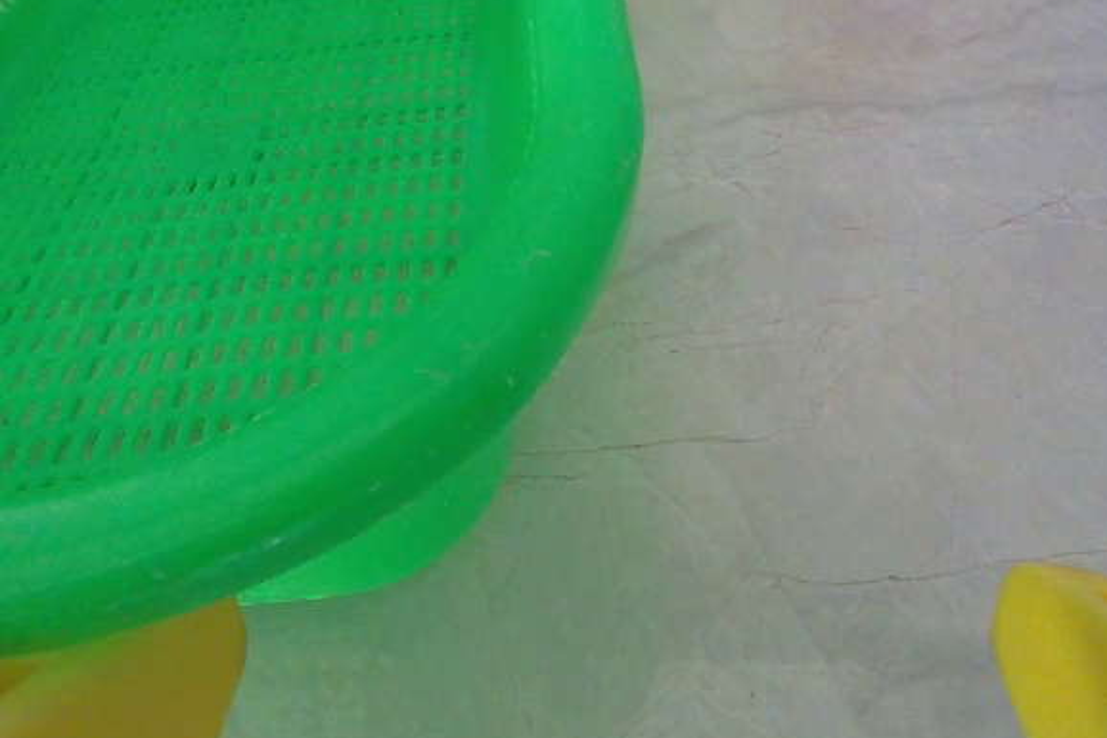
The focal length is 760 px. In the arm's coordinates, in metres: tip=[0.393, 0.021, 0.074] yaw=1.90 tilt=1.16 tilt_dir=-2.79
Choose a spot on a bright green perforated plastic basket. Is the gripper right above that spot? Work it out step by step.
Bright green perforated plastic basket: at (320, 119)
Where the gripper would land: (637, 725)
Offset right in the image ≈ -0.103 m
Offset up in the image ≈ 0.186 m
Image right, in the arm's axes = (cos(yaw), sin(yaw)) = (cos(1.90), sin(1.90)) = (-0.323, 0.946)
Image up, in the arm's axes = (-sin(yaw), cos(yaw)) = (-0.946, -0.323)
Move = offset right × image right + offset up × image up = -0.103 × (-0.323, 0.946) + 0.186 × (-0.946, -0.323) = (-0.143, -0.158) m
Goal = tip + move = (0.393, 0.021) + (-0.143, -0.158) = (0.250, -0.137) m
Length of the move = √((-0.143)² + (-0.158)²) = 0.213 m
Lined up (within 0.02 m)? 0.213 ≥ 0.02, so no
